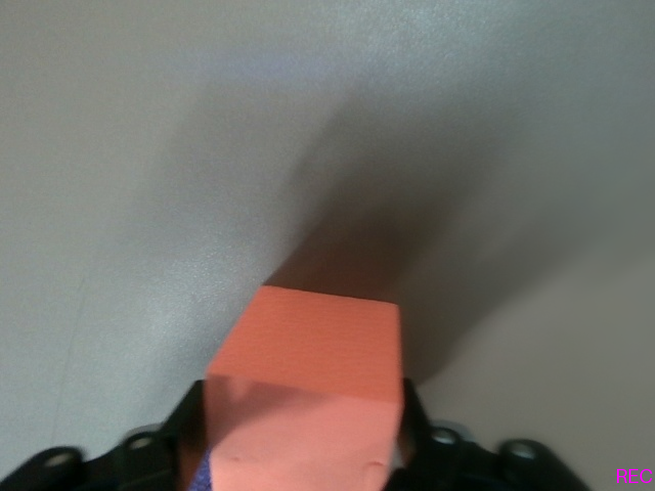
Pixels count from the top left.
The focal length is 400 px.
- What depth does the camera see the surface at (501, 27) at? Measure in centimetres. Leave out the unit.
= 12.6
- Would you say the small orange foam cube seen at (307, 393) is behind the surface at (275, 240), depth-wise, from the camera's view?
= No.
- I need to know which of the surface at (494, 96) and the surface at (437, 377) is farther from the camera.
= surface at (437, 377)
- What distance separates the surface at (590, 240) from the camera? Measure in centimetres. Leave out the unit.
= 14.8
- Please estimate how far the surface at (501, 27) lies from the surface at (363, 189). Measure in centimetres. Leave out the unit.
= 7.0
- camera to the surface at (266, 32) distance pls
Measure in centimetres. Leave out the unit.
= 13.6
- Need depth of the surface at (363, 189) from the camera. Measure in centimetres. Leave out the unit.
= 15.2
